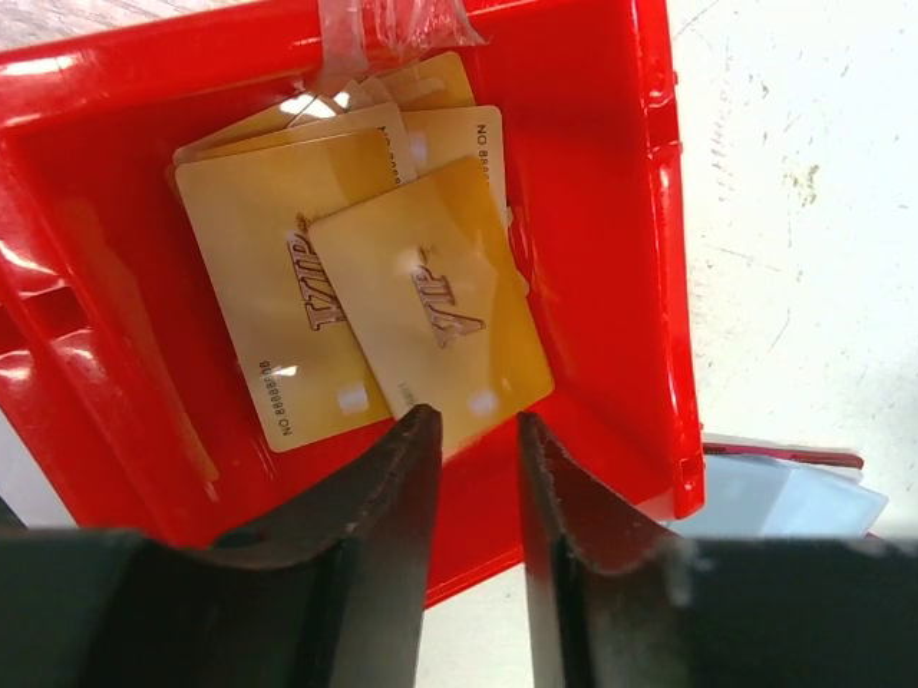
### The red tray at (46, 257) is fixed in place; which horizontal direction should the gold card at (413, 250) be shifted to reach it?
left

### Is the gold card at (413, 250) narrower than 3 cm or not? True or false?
False.

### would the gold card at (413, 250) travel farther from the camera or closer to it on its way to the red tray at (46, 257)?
closer

